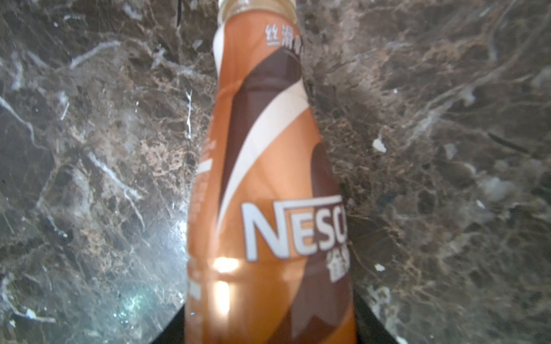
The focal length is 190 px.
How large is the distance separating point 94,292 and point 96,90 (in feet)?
0.420

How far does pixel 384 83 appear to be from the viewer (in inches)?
3.66

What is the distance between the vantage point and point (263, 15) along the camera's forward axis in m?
0.067

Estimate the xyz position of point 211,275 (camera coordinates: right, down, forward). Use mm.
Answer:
(-16, 25, 49)

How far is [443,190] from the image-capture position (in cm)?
9.0

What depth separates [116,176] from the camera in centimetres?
12.4

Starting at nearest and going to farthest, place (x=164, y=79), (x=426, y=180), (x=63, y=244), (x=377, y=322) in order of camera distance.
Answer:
(x=377, y=322) < (x=426, y=180) < (x=164, y=79) < (x=63, y=244)

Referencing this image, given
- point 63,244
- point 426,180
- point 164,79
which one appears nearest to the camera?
point 426,180

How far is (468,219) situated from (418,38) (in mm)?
82

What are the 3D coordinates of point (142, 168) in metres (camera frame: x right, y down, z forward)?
(-0.083, -0.001, 0.120)

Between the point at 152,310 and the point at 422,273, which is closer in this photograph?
the point at 422,273

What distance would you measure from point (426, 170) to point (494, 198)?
0.030 metres

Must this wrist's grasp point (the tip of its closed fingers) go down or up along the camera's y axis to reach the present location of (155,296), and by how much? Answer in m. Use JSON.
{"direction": "down", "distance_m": 0.026}

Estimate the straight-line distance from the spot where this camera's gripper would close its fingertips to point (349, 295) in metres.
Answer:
0.047

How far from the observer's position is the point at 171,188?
11.7 centimetres

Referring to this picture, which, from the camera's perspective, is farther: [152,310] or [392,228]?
[152,310]

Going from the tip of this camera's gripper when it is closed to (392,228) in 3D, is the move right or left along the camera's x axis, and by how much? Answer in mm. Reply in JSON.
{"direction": "right", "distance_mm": 59}

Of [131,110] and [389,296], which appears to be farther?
[131,110]

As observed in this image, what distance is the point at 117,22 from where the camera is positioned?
119 mm

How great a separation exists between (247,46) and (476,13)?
0.103 metres

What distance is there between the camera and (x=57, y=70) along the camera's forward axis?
0.425 feet

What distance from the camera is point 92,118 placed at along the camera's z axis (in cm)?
12.6

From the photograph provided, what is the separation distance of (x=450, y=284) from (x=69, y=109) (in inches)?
9.50

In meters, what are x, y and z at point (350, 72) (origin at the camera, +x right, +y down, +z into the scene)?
(0.037, -0.045, 0.096)

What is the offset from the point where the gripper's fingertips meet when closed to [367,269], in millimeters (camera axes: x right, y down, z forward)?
(48, -3, 4)

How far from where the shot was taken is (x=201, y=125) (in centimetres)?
11.1

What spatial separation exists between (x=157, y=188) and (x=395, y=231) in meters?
0.135
